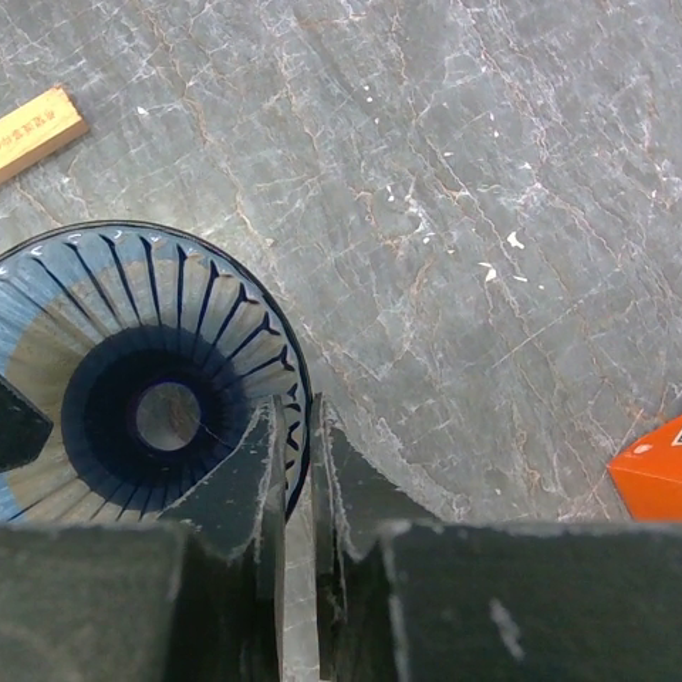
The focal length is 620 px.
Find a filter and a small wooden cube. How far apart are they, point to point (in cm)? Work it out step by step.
Filter: at (117, 316), depth ≈ 19.1 cm
Small wooden cube: at (41, 127), depth ≈ 33.3 cm
Difference across the image ≈ 13.9 cm
Depth difference = 33.3 - 19.1 = 14.2 cm
Distance = sqrt(difference across the image^2 + depth difference^2) = sqrt(13.9^2 + 14.2^2) = 19.9 cm
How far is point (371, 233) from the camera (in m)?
0.35
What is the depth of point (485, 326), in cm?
35.1
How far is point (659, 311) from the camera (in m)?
0.36
